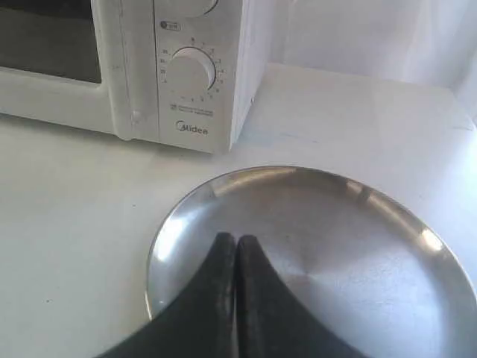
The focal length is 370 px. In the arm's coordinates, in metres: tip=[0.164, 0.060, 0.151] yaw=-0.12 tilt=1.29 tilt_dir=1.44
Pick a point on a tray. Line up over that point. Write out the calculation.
Tray: at (335, 247)
Spot straight below the gripper: below the picture
Error right in the picture ≈ 0.096 m
Error up in the picture ≈ 0.146 m
Picture right, in the arm's axes = (cos(yaw), sin(yaw)) = (cos(-0.12), sin(-0.12)) = (0.993, -0.120)
Picture up, in the arm's axes = (-sin(yaw), cos(yaw)) = (0.120, 0.993)
Move = error right · picture right + error up · picture up = 0.096 · (0.993, -0.120) + 0.146 · (0.120, 0.993) = (0.113, 0.133) m
Target = tip + move = (0.164, 0.060) + (0.113, 0.133) = (0.277, 0.193) m
Length of the move = √(0.113² + 0.133²) = 0.175 m
Lined up to begin with (within 0.02 m)? 0.175 ≥ 0.02, so no
